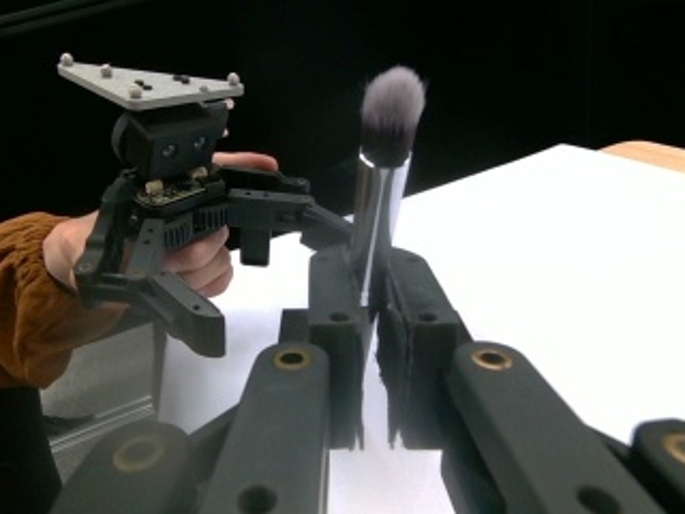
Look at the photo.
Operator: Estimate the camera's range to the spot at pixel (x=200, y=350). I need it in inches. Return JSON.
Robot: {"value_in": 7.2}
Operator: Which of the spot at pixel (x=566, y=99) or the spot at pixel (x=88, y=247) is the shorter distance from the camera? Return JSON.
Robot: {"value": "spot at pixel (x=88, y=247)"}
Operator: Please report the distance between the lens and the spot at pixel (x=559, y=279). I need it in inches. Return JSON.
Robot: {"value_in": 13.8}
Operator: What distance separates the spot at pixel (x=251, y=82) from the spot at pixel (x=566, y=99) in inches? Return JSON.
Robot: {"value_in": 29.2}
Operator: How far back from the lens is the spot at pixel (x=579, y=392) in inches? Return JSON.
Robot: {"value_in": 10.2}
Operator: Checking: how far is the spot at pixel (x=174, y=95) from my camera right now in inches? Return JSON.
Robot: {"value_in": 8.5}
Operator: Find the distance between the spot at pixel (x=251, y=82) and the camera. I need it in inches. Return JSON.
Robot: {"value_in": 39.1}
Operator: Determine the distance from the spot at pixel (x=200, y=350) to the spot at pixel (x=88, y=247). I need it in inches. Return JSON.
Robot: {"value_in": 2.8}
